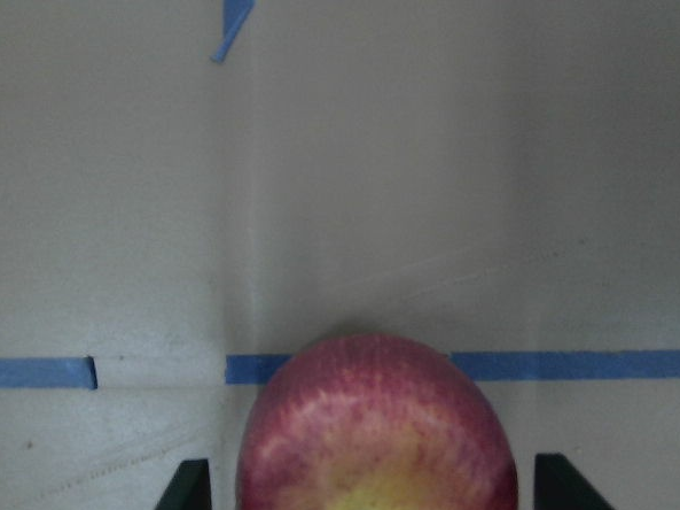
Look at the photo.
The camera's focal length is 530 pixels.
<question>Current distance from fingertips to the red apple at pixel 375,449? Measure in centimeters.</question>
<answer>The fingertips are 5.0 cm from the red apple at pixel 375,449.</answer>
